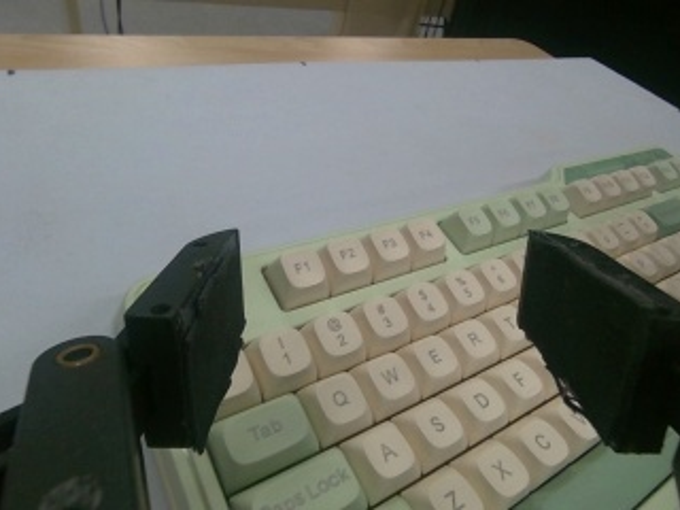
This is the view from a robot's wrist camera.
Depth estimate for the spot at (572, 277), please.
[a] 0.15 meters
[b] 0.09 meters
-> [b]
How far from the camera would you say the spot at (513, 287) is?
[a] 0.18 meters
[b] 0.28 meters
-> [a]
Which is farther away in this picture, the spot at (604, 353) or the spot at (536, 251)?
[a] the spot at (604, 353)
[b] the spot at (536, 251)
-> [b]
